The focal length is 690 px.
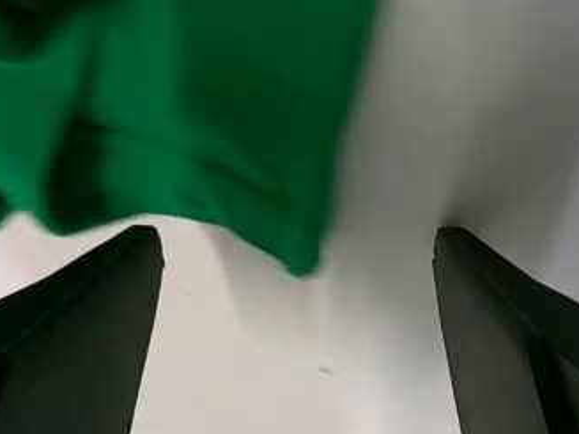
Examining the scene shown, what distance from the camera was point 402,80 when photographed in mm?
124

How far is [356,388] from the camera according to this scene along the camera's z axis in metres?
0.218

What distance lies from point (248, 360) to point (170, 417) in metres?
0.074

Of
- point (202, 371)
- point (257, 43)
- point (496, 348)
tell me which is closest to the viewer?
point (496, 348)

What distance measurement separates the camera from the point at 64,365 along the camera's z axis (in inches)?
3.93

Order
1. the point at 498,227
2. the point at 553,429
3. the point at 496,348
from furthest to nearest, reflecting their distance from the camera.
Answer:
the point at 498,227 > the point at 496,348 > the point at 553,429

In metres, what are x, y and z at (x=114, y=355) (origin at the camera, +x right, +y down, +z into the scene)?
(-0.030, 0.024, 0.122)

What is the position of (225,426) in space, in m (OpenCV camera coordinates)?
(-0.024, 0.079, 0.272)

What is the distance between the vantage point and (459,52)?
116 millimetres

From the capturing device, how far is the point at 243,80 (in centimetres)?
12.7

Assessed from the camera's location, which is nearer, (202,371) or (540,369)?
(540,369)

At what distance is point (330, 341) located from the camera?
0.200 metres

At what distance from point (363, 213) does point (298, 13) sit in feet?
0.179

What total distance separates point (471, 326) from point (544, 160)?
1.42 inches

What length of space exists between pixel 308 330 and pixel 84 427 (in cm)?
9.8

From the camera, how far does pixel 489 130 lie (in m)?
0.126

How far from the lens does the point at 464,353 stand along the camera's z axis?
4.77 inches

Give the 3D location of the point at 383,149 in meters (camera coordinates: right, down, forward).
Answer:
(0.019, -0.014, 0.139)

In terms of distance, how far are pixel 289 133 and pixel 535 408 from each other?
0.073m

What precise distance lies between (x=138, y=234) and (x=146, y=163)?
0.016m

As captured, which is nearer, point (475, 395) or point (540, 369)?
point (540, 369)

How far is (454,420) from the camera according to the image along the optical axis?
21.4 centimetres
